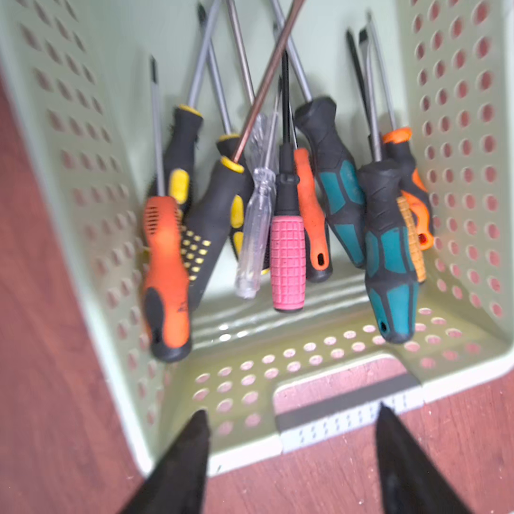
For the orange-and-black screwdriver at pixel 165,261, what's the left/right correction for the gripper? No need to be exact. 7 cm to the left to line up with the orange-and-black screwdriver at pixel 165,261.
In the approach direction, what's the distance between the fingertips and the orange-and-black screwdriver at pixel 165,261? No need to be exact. 9 cm more.
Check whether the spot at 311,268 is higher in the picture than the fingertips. Yes.
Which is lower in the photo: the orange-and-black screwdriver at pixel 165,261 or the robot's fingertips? The robot's fingertips are lower in the photo.
